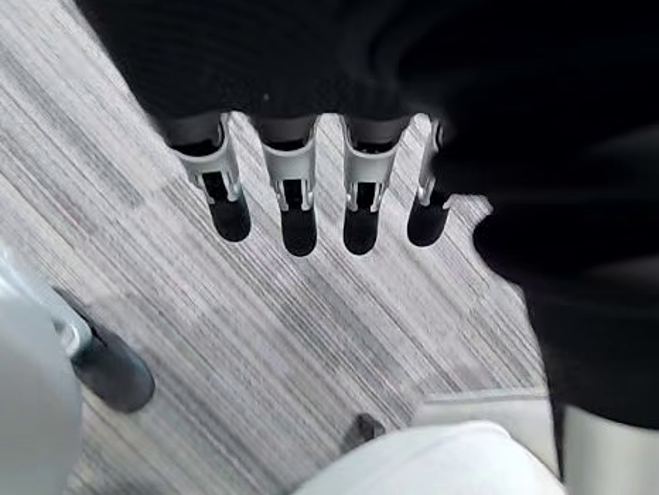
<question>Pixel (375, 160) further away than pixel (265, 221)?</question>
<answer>No</answer>
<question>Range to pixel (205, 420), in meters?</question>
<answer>0.537 metres</answer>
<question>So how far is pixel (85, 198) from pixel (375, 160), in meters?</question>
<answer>0.516 metres</answer>
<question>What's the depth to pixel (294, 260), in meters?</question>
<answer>0.606 metres</answer>
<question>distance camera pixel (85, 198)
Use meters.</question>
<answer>0.559 metres</answer>
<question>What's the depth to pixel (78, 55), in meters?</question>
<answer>0.593 metres</answer>
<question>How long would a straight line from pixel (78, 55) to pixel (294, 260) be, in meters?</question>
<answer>0.375 metres</answer>
